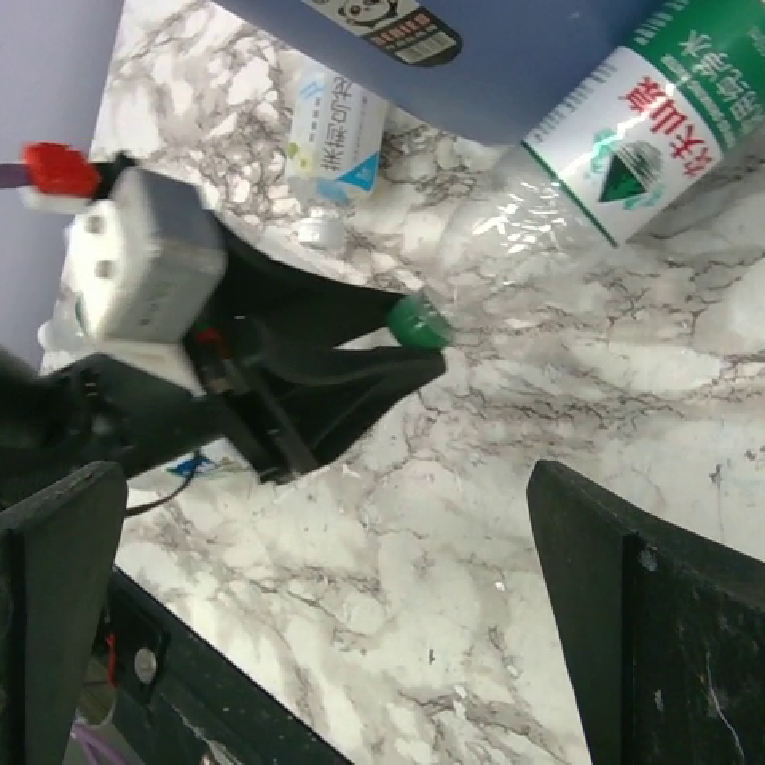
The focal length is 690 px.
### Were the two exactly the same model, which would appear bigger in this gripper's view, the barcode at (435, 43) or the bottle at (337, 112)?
the barcode

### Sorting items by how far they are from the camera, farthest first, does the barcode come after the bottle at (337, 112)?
yes

